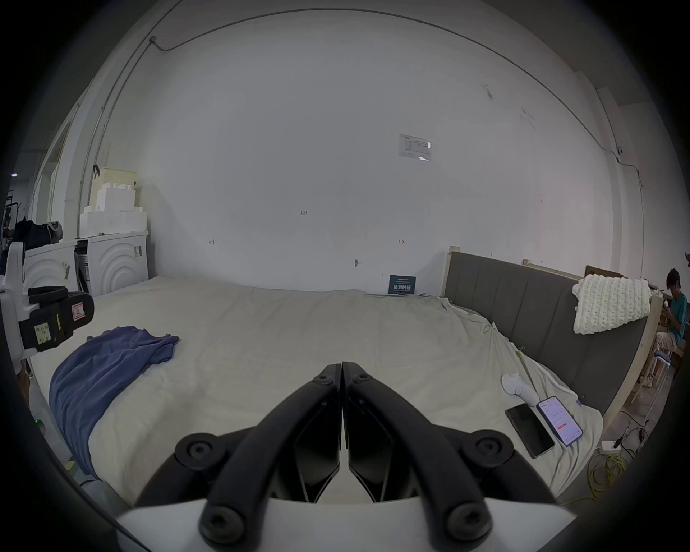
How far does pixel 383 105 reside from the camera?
3.397 ft

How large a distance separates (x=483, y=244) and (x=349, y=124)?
4.028 ft

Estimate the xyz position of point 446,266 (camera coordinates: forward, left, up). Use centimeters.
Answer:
(120.5, -65.0, 6.7)

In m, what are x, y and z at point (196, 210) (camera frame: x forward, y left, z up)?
(1.132, 1.044, 0.466)

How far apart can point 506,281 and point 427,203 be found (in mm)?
734

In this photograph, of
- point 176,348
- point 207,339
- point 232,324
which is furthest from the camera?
point 232,324

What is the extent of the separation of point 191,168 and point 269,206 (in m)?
0.738

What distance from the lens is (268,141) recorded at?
1.067 m

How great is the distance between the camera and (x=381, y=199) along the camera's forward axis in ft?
3.859

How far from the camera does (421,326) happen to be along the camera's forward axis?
2.508 feet

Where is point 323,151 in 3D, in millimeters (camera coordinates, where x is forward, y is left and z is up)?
(1102, 131, 766)

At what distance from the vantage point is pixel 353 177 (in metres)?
1.143

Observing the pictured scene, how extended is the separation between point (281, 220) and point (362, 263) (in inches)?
22.31

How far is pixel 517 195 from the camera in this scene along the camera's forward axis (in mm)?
1163

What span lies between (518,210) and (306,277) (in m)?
1.710

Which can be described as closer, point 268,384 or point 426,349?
point 268,384

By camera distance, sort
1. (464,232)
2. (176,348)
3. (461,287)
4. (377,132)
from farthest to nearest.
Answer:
(464,232)
(377,132)
(461,287)
(176,348)

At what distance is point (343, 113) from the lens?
1046 mm

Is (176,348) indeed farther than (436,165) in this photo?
No

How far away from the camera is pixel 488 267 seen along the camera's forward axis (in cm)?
77.9

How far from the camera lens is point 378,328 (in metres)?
0.743

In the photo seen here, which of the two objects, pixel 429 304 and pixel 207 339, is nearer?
pixel 207 339

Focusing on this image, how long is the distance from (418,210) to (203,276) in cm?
152.7
